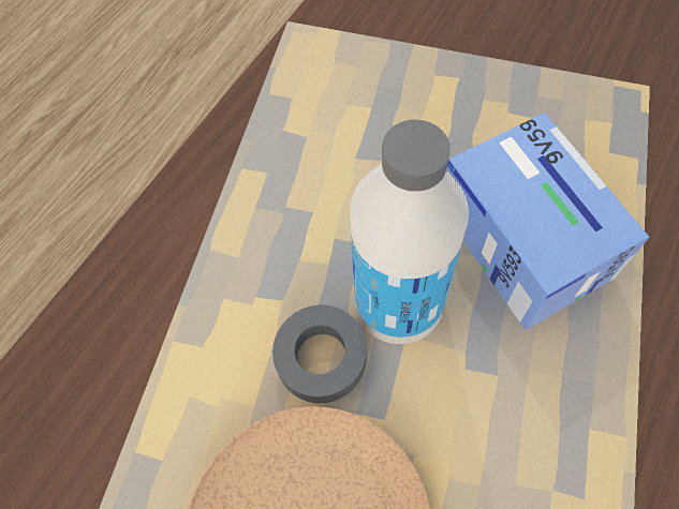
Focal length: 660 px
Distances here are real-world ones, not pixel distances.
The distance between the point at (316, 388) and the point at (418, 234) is 147 millimeters.
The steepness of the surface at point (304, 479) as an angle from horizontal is 0 deg.
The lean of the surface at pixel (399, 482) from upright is 62 deg.
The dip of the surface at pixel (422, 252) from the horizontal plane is 65 deg.
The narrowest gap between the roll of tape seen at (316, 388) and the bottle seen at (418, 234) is 5 millimeters.
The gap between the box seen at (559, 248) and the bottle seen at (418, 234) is 33 millimeters.
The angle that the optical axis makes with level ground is 65 deg.
